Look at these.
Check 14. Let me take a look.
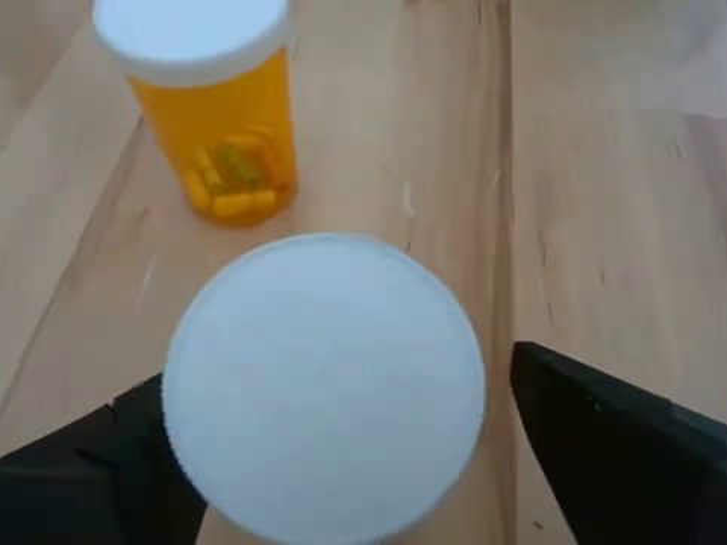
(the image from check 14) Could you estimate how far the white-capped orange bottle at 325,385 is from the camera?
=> 6.2 centimeters.
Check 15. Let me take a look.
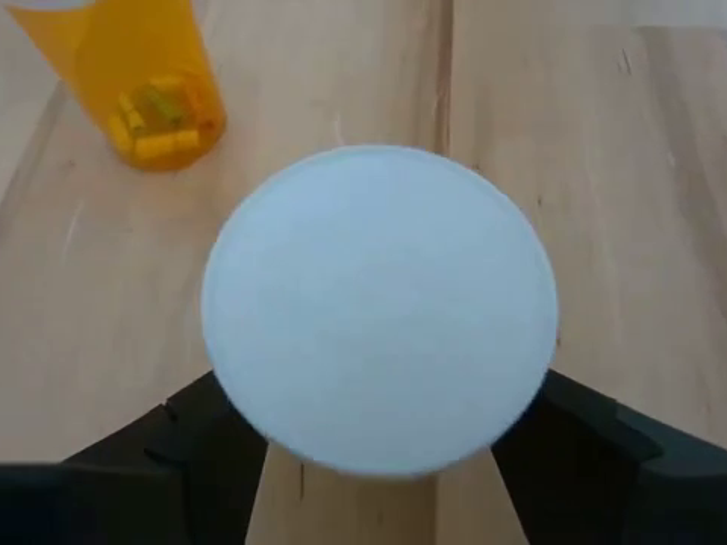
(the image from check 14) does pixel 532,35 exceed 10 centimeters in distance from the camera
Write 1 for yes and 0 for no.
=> 1
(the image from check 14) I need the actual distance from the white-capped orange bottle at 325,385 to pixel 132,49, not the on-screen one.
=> 8.6 centimeters.
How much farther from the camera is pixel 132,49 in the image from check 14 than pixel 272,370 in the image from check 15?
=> 4.4 centimeters.
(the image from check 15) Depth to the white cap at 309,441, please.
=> 5.6 centimeters.
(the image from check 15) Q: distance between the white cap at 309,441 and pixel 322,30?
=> 16.1 centimeters.
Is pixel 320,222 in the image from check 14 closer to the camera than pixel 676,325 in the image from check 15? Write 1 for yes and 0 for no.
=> 0
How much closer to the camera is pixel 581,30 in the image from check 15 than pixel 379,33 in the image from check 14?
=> 3.4 centimeters.
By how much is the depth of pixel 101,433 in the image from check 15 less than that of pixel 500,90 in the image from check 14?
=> 7.5 centimeters.
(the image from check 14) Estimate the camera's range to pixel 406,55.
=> 20.0 centimeters.
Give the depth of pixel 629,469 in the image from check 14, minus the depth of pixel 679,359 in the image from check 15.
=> -5.0 centimeters.
